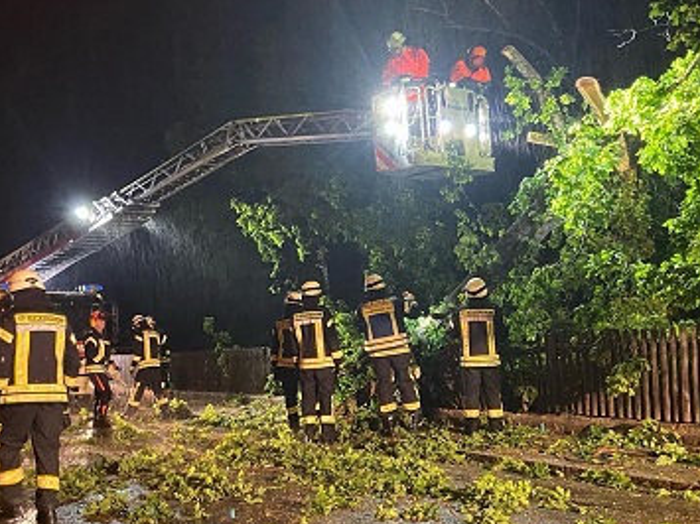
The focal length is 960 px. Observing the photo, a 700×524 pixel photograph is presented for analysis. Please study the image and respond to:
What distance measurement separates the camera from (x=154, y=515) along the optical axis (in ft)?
22.2

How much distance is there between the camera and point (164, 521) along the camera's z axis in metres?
6.72

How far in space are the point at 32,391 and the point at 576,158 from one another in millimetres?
6997

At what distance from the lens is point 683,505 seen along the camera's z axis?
7.05 m

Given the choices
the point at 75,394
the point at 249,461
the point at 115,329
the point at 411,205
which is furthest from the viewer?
the point at 115,329

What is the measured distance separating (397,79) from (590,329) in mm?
4205

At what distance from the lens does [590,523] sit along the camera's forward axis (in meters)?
6.19

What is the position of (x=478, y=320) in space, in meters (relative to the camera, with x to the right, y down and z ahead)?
(1.47, 0.67, 11.06)

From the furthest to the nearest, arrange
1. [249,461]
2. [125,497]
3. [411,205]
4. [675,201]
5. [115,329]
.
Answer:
[115,329] > [411,205] > [675,201] > [249,461] > [125,497]

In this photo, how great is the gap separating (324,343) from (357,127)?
934 cm

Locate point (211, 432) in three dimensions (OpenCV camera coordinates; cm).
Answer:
(-184, 227, 1271)

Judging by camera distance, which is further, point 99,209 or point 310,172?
point 99,209

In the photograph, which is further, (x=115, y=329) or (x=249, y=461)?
(x=115, y=329)

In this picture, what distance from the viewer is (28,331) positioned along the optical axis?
7.01 meters

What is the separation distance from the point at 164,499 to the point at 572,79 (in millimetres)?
11173

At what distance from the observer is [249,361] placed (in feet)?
67.5

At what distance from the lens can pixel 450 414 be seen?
1240 cm

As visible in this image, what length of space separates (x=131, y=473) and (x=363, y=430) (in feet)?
12.2

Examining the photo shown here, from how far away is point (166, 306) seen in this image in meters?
33.5

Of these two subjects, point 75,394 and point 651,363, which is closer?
point 651,363

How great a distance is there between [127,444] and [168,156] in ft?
59.6

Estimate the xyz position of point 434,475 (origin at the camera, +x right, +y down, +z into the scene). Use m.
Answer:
(0.69, 1.75, 7.87)

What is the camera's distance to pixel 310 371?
10917 mm
